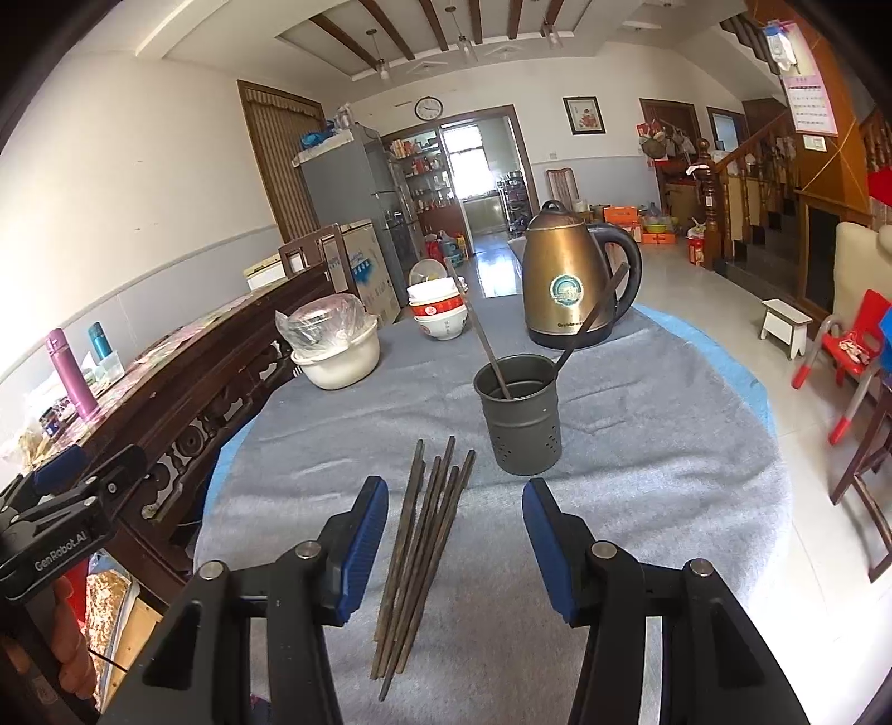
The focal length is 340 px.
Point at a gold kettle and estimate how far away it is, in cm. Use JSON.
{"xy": [568, 272], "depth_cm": 47.2}
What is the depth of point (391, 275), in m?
2.797
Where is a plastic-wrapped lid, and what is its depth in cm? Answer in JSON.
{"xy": [323, 328], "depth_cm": 55.8}
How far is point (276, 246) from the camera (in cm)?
215.5
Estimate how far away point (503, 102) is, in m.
3.178
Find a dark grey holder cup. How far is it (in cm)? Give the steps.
Position in the image: (524, 424)
Edges: (487, 424), (558, 406)
Apparent span = √((558 - 487)² + (424 - 406)²) = 73 px
True span ≈ 6.8 cm
Depth = focal length · true span / apparent span = 340 · 6.8 / 73 = 31.7 cm
